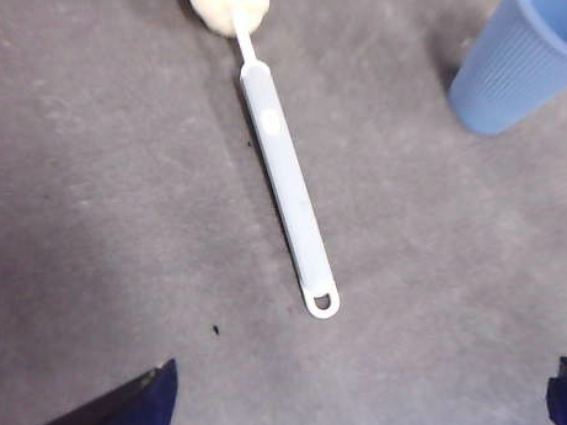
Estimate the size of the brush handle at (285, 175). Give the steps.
Actual size ≈ 17.0 cm
Edges: (252, 59), (327, 317)
Size in the image = √((327 - 252)² + (317 - 59)²) = 269 px
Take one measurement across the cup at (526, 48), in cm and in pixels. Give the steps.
Actual size ≈ 6.9 cm
Edges: (499, 6), (556, 93)
Size in the image = √((556 - 499)² + (93 - 6)²) = 104 px
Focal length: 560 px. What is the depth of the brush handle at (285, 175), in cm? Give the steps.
Distance from the camera = focal length × actual size / size in the image = 560 × 17.0 / 269 = 35.4 cm
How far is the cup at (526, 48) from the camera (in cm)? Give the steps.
Distance from the camera = focal length × actual size / size in the image = 560 × 6.9 / 104 = 37.2 cm
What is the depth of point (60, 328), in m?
0.275
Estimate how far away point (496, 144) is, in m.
0.446
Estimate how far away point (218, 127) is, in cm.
35.3
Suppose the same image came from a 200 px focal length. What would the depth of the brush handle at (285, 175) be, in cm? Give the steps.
Distance from the camera = focal length × actual size / size in the image = 200 × 17.0 / 269 = 12.6 cm
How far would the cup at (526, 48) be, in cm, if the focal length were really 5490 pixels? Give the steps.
Distance from the camera = focal length × actual size / size in the image = 5490 × 6.9 / 104 = 364.2 cm
